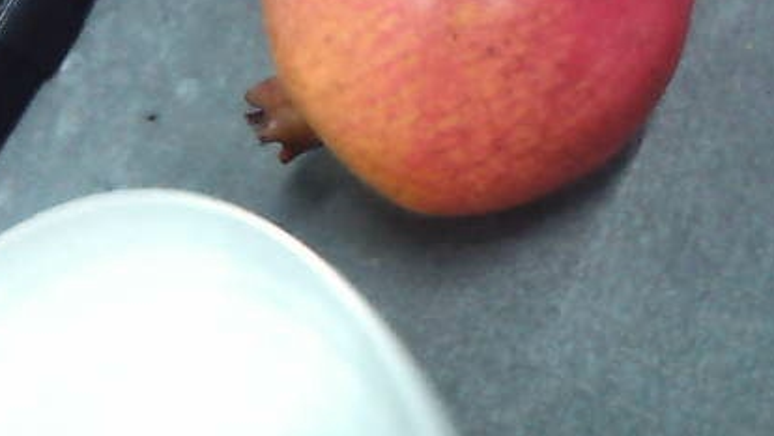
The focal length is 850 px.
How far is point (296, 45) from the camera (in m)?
0.148
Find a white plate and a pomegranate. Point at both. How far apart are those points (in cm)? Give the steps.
White plate: pixel (107, 406), depth ≈ 20.5 cm
Pomegranate: pixel (477, 14), depth ≈ 13.4 cm
Offset across the image ≈ 11.0 cm
Depth offset = 20.5 - 13.4 = 7.1 cm
Distance = √(offset across the image² + depth offset²) = √(11.0² + 7.1²) = 13.1 cm
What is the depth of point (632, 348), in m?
0.167
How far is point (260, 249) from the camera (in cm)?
18.5
